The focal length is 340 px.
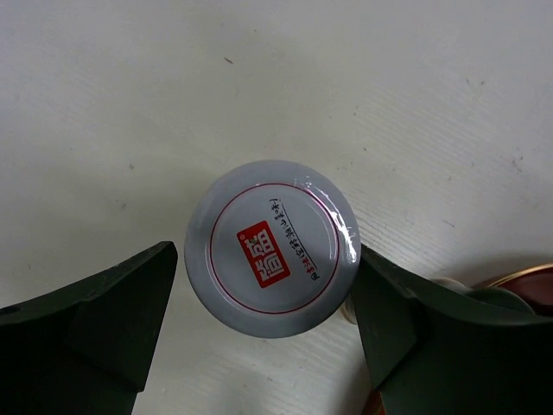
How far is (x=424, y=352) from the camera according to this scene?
0.07 metres

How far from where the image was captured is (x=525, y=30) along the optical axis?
0.781ft

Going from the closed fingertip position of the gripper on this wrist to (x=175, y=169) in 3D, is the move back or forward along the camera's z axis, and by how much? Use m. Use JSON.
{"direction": "forward", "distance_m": 0.057}

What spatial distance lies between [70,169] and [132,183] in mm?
37

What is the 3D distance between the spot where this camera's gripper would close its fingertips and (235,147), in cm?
8.6

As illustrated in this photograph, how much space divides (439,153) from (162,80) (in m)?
0.19

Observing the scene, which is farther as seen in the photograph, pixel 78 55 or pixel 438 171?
pixel 438 171

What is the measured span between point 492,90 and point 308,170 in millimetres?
198

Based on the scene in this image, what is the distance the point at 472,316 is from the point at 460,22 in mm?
243

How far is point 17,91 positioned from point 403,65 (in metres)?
0.24

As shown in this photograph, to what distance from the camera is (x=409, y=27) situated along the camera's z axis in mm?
228

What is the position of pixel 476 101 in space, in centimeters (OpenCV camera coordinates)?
(14.3, -7.7, 23.1)

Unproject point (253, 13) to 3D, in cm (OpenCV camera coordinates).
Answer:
(-1.1, -12.8, 21.6)

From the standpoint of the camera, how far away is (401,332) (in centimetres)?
8.7

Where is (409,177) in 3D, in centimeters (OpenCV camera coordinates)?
(9.3, -2.3, 22.4)

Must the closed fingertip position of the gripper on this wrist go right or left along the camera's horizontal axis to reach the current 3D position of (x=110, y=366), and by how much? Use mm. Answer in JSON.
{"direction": "left", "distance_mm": 38}

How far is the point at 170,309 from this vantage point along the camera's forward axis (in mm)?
203

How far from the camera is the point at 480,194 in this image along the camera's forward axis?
22.9cm

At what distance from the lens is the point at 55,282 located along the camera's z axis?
0.20 m

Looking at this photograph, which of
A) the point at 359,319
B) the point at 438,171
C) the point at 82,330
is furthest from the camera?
the point at 438,171

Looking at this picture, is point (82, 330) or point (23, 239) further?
point (23, 239)

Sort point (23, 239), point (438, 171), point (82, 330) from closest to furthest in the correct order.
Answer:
point (82, 330)
point (23, 239)
point (438, 171)

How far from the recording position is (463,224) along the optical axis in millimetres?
227

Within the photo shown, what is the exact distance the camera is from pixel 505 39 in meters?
0.24

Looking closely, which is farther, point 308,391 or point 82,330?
point 308,391

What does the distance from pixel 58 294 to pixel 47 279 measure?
0.13 metres

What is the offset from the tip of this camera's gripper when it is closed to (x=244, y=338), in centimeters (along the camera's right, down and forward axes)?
(-1.1, 6.1, 5.8)
